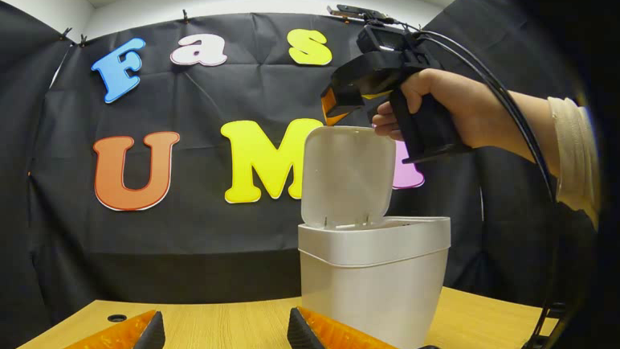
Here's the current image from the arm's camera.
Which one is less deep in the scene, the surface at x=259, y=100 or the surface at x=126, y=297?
The surface at x=126, y=297

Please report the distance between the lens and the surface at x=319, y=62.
~95.7 centimeters

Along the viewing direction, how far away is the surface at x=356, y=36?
~107.2 centimeters

